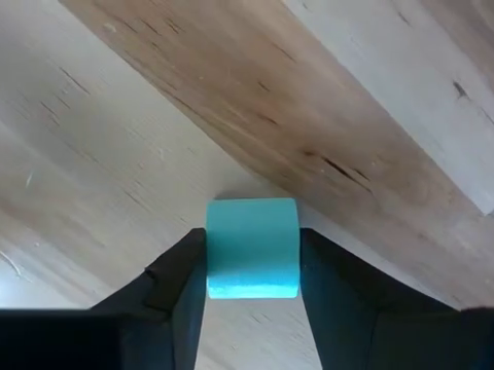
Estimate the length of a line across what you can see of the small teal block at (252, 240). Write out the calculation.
True size ≈ 3.3 cm
Edge pixels: (252, 200), (253, 297)
Size in the image = √((253 − 252)² + (297 − 200)²) = 97 px
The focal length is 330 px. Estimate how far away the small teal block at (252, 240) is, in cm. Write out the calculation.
Depth = focal length × true size ÷ size in the image = 330 × 3.3 ÷ 97 = 11.2 cm
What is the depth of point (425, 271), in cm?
12.1
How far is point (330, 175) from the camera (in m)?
0.112
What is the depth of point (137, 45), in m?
0.104
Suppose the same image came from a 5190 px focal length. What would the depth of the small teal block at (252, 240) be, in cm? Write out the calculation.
Depth = focal length × true size ÷ size in the image = 5190 × 3.3 ÷ 97 = 176.6 cm
